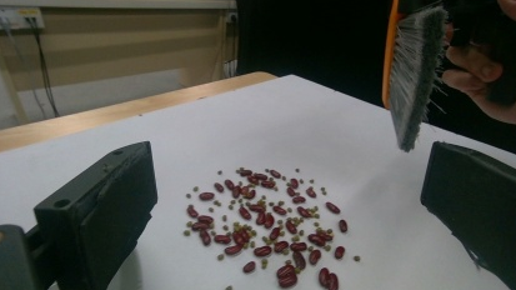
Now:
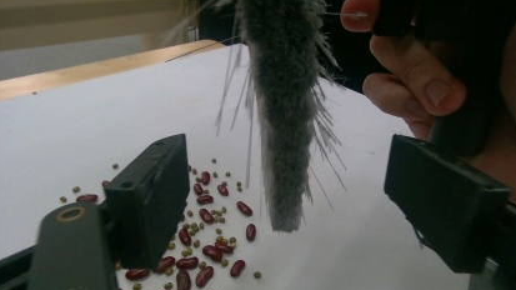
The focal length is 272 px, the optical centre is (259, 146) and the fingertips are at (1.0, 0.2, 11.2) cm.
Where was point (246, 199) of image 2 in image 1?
[332, 200]
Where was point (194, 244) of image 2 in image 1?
[299, 233]
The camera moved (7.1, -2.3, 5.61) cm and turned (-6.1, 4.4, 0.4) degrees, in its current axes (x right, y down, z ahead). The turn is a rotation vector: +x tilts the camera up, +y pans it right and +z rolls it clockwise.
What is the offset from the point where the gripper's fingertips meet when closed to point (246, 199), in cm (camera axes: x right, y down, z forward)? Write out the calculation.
Same point in image 1: (332, 200)
Lens distortion: small
Without the rotation = (332, 200) rotated by (6.1, -4.4, -0.4) degrees = (309, 169)
Parallax in x = 309 - 246 = 63 px
Pixels from centre = 309 - 259 = 50 px
Depth = (focal length * move right - pixels from centre * move ahead) / parallax = (272 * 7.1 - 50 * 5.61) / 63 = (1931.2 - 280.5) / 63 = 1650.7 / 63 = 26.2 cm
Right of the camera = (x - centre x) * depth / focal length = (246 - 259) * 26.2 / 272 = -1.3 cm
Down from the camera = (y - centre y) * depth / focal length = (199 - 146) * 26.2 / 272 = 5.1 cm
Offset = (right, down, depth) - fingertips = (-1.3, 5.1, 26.2) - (1.0, 0.2, 11.2) = (-2.3, 4.9, 15.0) cm
Would closing now pinch that exact spot? no
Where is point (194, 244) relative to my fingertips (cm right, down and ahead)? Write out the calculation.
Same point in image 1: (299, 233)
Lens distortion: small
Without the rotation = (299, 233) rotated by (6.1, -4.4, -0.4) degrees = (278, 201)
Parallax in x = 278 - 194 = 84 px
Pixels from centre = 278 - 259 = 19 px
Depth = (focal length * move right - pixels from centre * move ahead) / parallax = (272 * 7.1 - 19 * 5.61) / 84 = (1931.2 - 106.59) / 84 = 1824.61 / 84 = 21.7 cm
Right of the camera = (x - centre x) * depth / focal length = (194 - 259) * 21.7 / 272 = -5.2 cm
Down from the camera = (y - centre y) * depth / focal length = (244 - 146) * 21.7 / 272 = 7.8 cm
Offset = (right, down, depth) - fingertips = (-5.2, 7.8, 21.7) - (1.0, 0.2, 11.2) = (-6.2, 7.6, 10.5) cm
Would closing now pinch that exact spot? no
